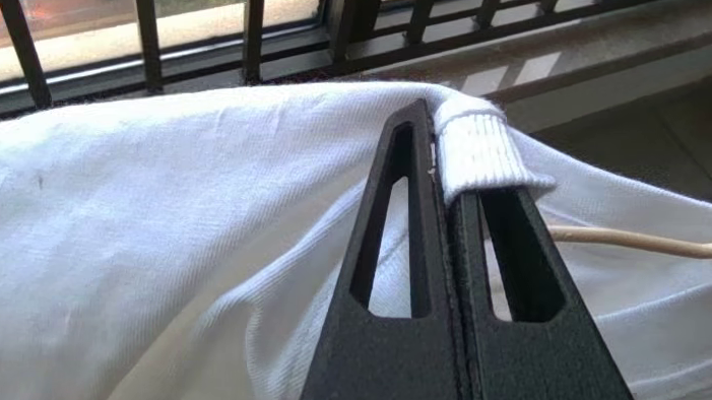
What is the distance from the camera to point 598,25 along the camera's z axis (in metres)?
1.15

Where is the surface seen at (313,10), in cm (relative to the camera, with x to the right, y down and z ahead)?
(-6.4, -28.3, 96.8)

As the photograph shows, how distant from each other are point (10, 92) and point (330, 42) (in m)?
0.44

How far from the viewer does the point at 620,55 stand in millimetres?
1125

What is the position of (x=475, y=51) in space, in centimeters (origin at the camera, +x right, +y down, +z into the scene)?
(19.8, -24.8, 107.4)

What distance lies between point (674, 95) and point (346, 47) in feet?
2.84

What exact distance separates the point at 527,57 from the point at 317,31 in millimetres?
367

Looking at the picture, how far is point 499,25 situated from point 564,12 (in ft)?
0.44

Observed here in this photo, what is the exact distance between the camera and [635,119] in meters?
1.45

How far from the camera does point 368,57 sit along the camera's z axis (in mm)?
977

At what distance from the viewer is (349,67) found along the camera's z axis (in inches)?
38.02

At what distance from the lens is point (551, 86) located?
3.652 feet

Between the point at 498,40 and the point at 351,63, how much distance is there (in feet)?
0.93

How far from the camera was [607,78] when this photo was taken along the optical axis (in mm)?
1226

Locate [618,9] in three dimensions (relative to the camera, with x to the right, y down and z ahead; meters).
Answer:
(0.478, -0.348, 1.164)

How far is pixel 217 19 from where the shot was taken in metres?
0.91

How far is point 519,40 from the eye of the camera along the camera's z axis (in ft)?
3.60
